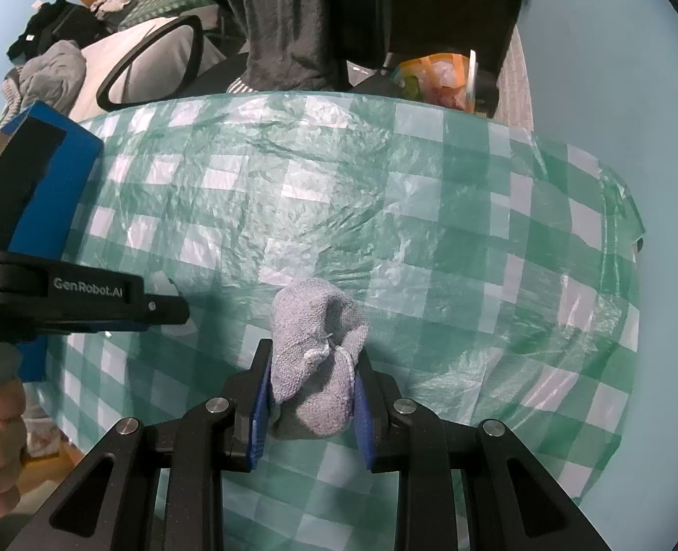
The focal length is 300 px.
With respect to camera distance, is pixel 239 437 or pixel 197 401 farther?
pixel 197 401

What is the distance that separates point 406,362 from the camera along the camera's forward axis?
0.168m

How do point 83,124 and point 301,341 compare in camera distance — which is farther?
point 83,124

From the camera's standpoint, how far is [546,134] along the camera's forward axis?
408 mm

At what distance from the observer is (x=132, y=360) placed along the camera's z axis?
196 millimetres

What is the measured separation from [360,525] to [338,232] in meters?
0.199

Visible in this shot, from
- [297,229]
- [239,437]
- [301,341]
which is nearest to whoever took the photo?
[239,437]

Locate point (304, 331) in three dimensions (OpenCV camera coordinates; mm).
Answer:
(-12, 19, 102)

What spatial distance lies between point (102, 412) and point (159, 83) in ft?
3.689

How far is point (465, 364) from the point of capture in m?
0.162

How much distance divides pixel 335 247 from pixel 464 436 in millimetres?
138

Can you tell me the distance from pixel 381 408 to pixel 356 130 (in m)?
0.184

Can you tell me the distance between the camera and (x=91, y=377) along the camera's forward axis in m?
0.200

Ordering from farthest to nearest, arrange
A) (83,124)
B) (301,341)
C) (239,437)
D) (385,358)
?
(83,124), (385,358), (301,341), (239,437)

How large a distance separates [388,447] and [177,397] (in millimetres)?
182

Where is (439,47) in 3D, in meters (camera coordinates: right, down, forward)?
(0.312, -0.657, 0.655)

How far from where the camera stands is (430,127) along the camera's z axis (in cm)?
19.0

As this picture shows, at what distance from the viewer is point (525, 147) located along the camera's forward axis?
0.577 ft

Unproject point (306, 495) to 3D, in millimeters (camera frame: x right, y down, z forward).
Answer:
(-18, 146, 160)

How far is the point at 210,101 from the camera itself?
0.735ft

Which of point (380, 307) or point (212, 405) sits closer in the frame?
point (212, 405)

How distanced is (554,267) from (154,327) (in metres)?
0.290

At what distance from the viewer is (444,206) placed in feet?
0.590
